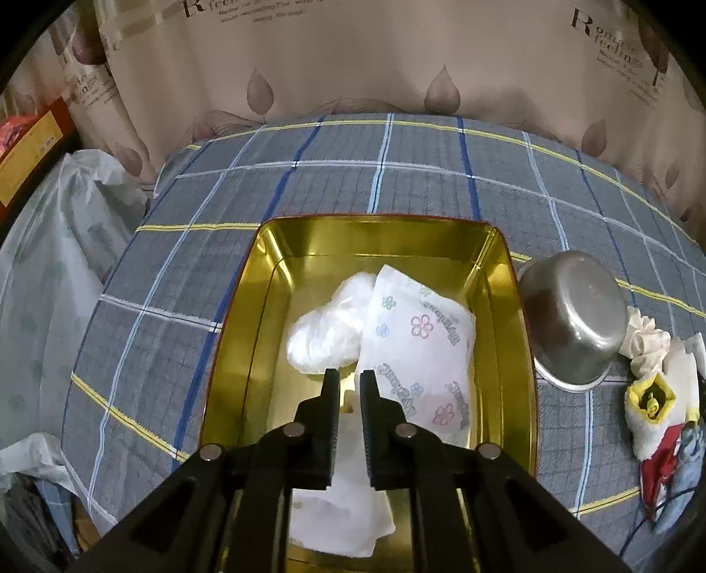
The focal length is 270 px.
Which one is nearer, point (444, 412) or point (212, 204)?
point (444, 412)

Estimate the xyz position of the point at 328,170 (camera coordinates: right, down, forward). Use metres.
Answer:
(-0.023, -0.151, 0.280)

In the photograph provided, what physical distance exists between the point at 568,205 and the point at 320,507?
386 millimetres

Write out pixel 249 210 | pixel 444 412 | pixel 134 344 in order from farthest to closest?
1. pixel 249 210
2. pixel 134 344
3. pixel 444 412

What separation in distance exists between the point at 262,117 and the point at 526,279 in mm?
460

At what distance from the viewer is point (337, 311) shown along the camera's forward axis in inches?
6.18

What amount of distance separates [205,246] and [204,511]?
0.860 ft

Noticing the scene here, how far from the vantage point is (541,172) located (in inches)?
10.34

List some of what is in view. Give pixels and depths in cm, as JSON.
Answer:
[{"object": "white flower-printed packet", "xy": [424, 344], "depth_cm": 15.1}, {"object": "steel bowl", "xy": [574, 322], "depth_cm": 13.8}, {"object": "gold tray", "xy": [238, 309], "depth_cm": 16.3}]

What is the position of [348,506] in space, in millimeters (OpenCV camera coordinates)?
(0, 103, 110)

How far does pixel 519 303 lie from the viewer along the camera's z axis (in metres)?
0.14

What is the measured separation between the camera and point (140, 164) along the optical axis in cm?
34.5

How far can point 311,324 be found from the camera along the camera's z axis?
0.16 meters

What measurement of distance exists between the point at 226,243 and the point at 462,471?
26.5cm

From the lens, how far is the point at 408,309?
158 mm

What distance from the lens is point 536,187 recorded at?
249 millimetres

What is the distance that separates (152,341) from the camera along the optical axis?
20.2 centimetres
